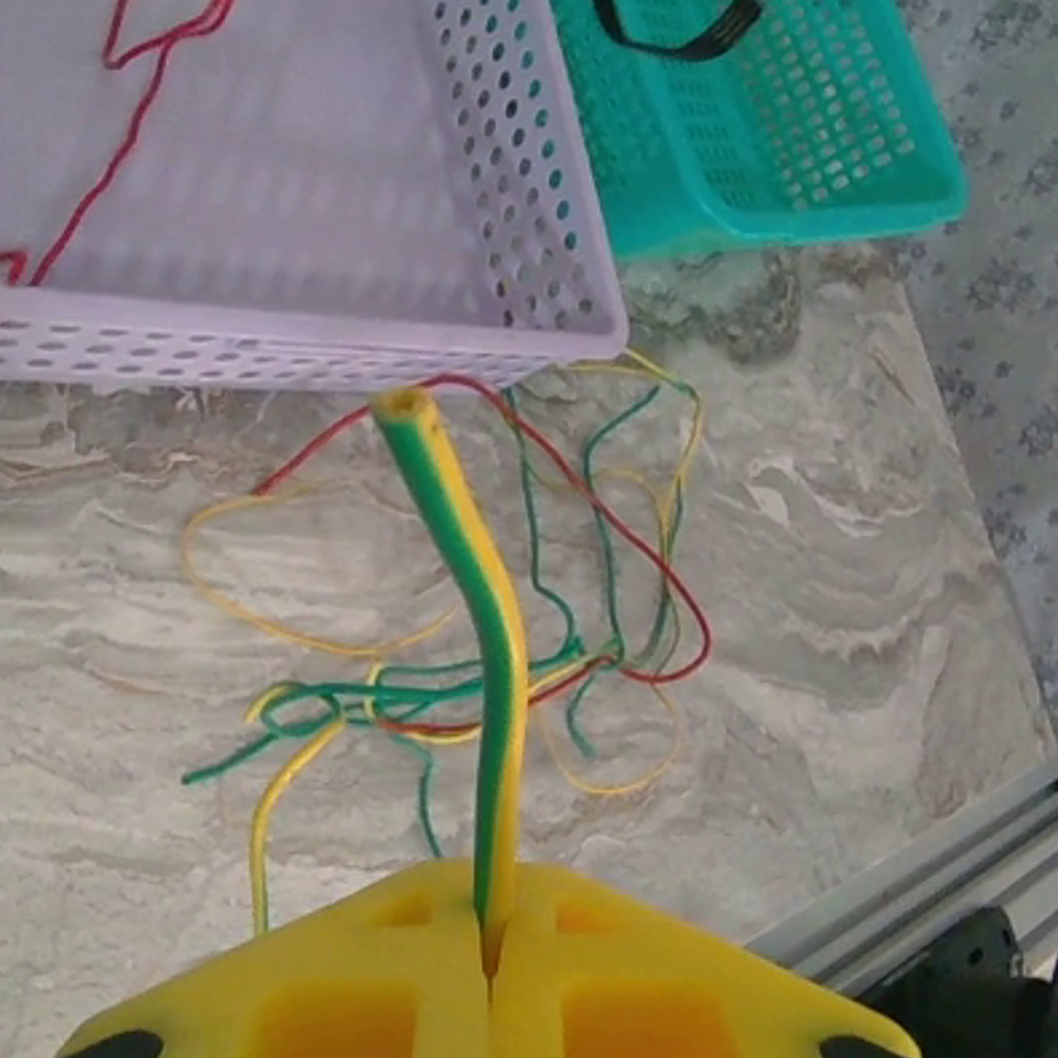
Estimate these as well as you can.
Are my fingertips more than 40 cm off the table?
no
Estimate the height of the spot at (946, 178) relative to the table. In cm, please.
10.3 cm
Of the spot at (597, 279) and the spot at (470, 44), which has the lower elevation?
the spot at (470, 44)
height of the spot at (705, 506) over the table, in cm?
0.0 cm
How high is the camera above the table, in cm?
35.4 cm
